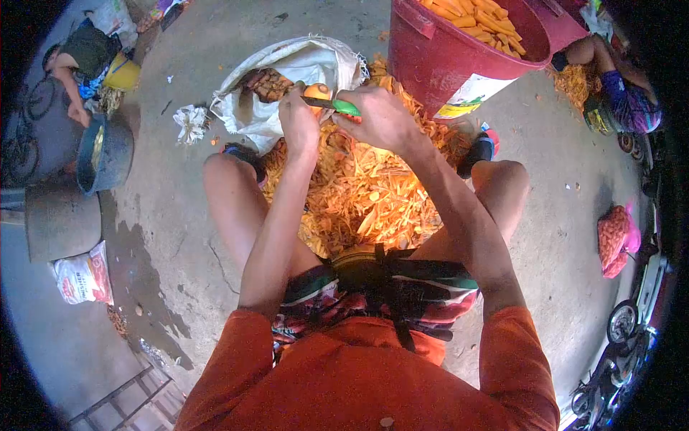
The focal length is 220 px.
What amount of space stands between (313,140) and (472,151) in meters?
0.754

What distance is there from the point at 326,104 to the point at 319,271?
314 millimetres

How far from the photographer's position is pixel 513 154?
2.350 feet

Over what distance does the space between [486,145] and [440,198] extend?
0.663m

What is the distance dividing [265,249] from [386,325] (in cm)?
26.5

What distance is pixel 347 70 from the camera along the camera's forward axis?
17.93 inches

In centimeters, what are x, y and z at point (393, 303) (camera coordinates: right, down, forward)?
(11.4, 17.5, 41.0)

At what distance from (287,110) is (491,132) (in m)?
0.883

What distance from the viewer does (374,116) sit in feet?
0.951

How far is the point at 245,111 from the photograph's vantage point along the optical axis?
755 millimetres

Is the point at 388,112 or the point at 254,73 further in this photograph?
the point at 254,73

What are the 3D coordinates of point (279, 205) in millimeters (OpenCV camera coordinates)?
(-80, -15, 308)

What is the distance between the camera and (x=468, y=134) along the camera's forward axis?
0.748 metres

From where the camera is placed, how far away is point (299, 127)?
11.30 inches

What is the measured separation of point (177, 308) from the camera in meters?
0.945

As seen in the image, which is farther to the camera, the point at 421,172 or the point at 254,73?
the point at 254,73

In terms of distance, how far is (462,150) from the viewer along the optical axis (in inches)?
29.58

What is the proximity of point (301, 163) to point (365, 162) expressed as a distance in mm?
342

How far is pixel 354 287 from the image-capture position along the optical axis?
17.78 inches

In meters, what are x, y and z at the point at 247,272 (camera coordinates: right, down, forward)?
(-0.133, 0.085, 0.306)
